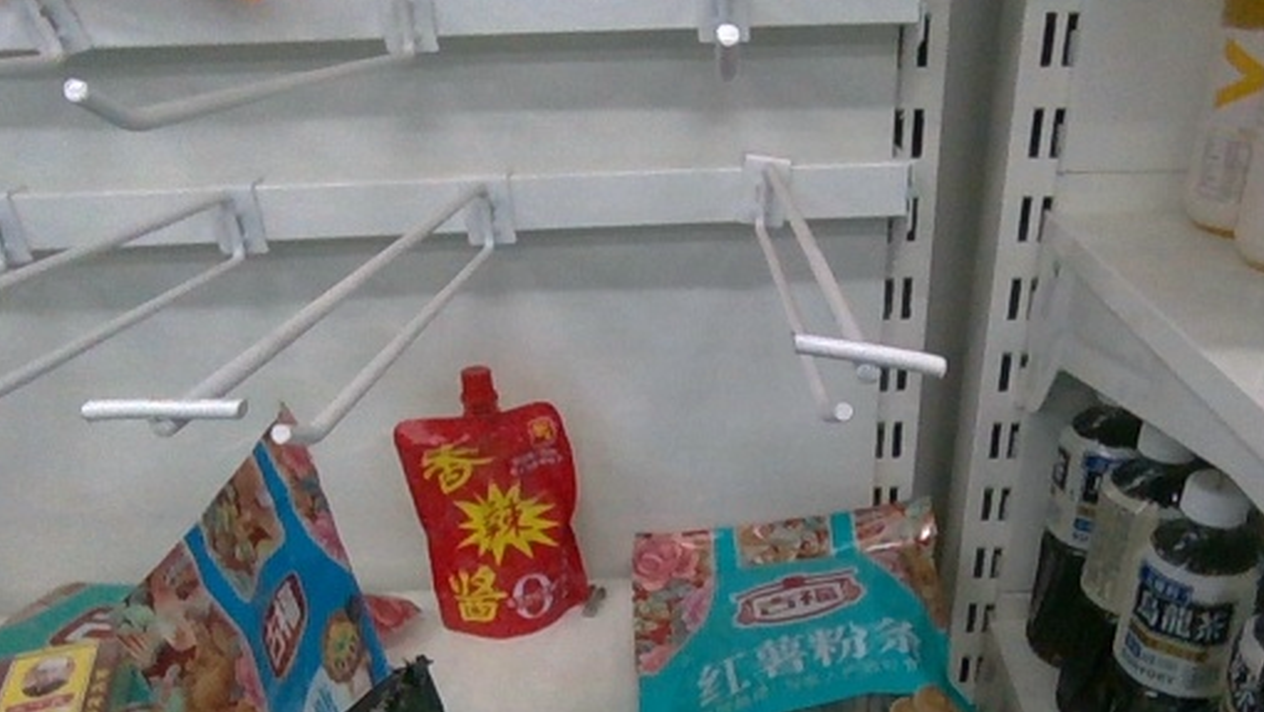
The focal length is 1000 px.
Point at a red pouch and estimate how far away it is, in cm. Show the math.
Position in the image: (491, 472)
Edges: (421, 520), (577, 479)
Apparent size = √((577 - 421)² + (520 - 479)²) = 161 px
Physical size ≈ 9.5 cm
Depth = focal length × physical size / apparent size = 1000 × 9.5 / 161 = 59.0 cm
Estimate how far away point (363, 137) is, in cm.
52.3
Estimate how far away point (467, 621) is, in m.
0.631
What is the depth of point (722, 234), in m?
0.578
